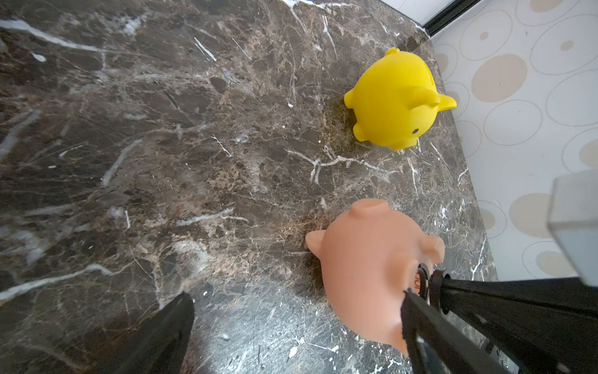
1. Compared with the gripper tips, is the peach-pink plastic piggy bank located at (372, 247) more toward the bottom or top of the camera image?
top
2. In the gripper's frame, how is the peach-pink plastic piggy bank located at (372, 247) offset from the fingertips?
right: 0.061 meters; down: 0.028 meters; forward: 0.066 meters
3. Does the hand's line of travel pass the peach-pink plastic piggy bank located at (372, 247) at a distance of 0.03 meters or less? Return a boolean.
false
